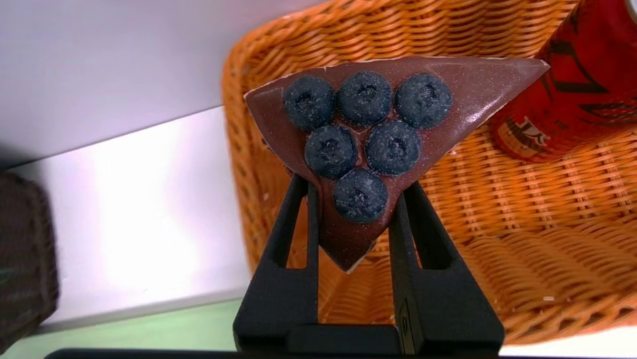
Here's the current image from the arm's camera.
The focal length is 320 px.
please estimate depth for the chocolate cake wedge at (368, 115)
0.082 metres
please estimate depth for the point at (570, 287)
0.153 metres
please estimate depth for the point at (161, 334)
0.269 metres
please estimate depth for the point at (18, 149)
0.303 metres
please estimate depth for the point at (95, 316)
0.284 metres
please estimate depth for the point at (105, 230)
0.298 metres
